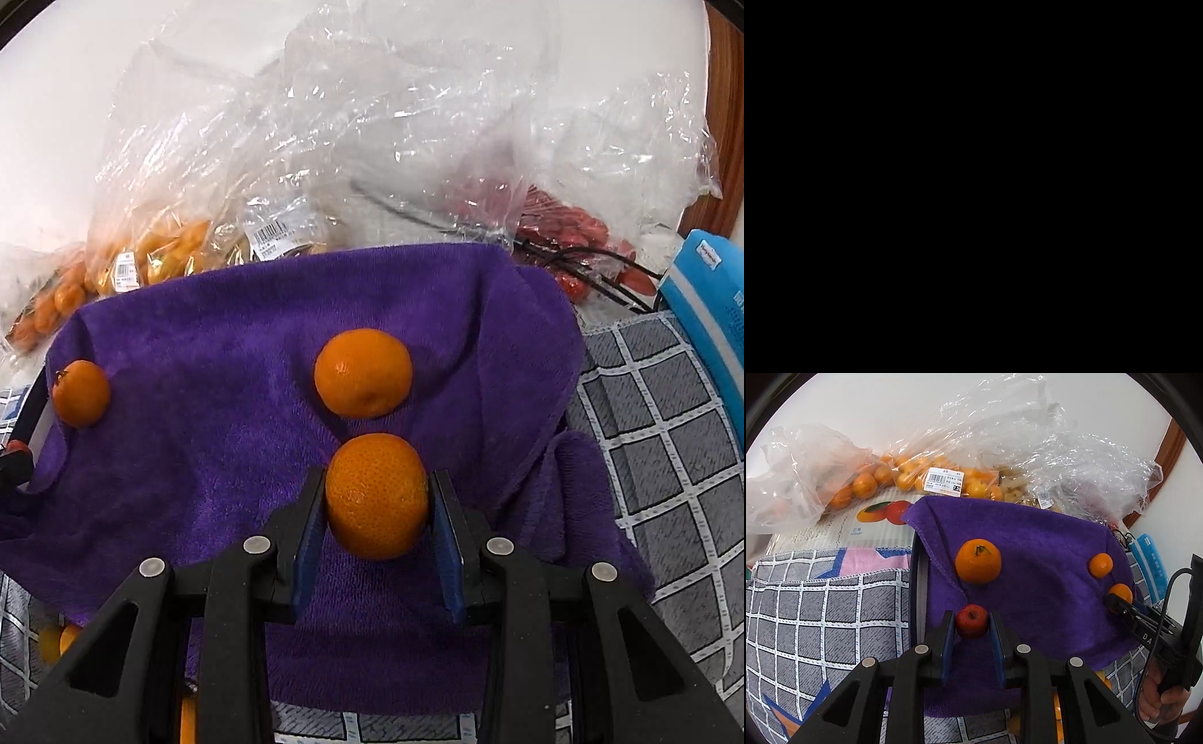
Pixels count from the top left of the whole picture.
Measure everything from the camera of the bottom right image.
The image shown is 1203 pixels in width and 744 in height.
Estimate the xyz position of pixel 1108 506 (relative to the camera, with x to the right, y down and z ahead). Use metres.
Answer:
(0.252, -0.118, 0.233)

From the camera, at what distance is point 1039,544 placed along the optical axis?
0.723ft

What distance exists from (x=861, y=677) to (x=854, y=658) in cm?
9.1

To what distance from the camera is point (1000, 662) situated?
7.2 centimetres

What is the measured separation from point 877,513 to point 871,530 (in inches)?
1.31

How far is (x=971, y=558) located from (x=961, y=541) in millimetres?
55

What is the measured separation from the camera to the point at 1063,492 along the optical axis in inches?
8.93

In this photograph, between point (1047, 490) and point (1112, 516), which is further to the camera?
point (1112, 516)

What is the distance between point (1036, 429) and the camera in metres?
0.20

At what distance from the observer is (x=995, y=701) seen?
10.3 centimetres

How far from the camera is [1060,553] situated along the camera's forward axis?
0.722ft

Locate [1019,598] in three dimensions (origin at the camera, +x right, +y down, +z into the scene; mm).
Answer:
(49, 27, 174)

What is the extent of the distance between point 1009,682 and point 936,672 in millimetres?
31

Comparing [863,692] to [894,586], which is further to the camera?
[894,586]

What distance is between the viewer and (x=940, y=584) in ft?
0.52

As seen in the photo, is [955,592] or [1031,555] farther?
[1031,555]

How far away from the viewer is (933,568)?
0.523 ft
